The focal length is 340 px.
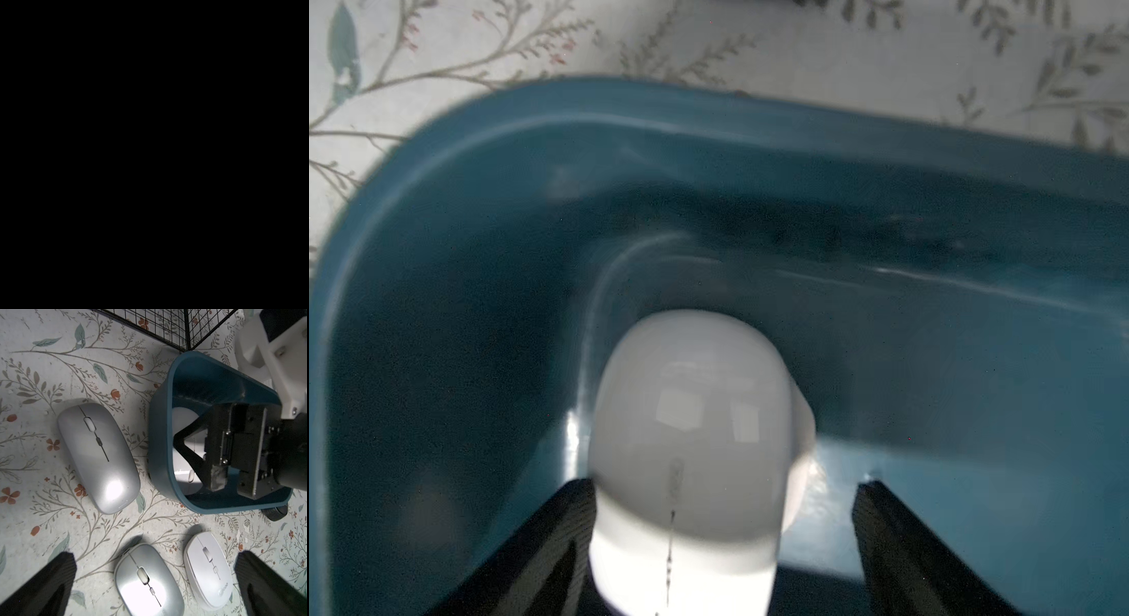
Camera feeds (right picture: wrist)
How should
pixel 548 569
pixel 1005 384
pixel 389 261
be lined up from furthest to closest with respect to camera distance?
1. pixel 1005 384
2. pixel 548 569
3. pixel 389 261

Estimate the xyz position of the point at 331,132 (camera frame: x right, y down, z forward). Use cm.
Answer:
(-12.6, -5.3, 11.6)

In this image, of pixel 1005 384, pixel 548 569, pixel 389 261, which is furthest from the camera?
pixel 1005 384

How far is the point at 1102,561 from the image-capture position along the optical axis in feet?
0.352

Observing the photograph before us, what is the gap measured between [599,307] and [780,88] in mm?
81

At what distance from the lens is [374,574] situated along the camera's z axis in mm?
67

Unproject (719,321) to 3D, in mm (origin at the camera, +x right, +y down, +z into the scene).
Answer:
(0, 4, 96)

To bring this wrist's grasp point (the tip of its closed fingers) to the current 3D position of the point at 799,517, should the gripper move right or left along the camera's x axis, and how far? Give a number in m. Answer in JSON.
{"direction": "right", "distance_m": 0.024}

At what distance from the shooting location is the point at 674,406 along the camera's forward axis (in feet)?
0.292

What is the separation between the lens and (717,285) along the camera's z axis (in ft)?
0.349

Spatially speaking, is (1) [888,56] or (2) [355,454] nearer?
(2) [355,454]

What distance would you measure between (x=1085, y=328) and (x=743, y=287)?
99 mm

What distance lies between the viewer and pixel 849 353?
105 mm

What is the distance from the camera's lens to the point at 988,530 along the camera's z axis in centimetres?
11.0

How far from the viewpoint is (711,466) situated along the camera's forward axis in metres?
0.087

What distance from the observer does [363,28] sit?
109mm

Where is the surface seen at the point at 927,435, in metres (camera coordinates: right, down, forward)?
(0.066, 0.037, 0.107)

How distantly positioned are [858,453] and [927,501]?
2.7 centimetres

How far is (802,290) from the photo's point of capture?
10.4cm

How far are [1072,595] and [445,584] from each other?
0.184 meters

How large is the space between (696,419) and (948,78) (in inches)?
4.36

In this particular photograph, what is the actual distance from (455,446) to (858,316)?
106 millimetres

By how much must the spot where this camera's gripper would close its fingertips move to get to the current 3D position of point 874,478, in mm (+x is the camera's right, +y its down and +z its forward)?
(47, 2, 15)

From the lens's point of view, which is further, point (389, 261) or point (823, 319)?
point (823, 319)

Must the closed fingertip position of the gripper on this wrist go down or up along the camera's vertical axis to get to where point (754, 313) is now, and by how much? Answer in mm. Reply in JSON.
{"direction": "up", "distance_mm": 48}

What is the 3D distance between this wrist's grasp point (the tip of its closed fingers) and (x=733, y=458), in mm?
16

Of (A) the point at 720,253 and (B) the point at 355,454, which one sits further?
(A) the point at 720,253
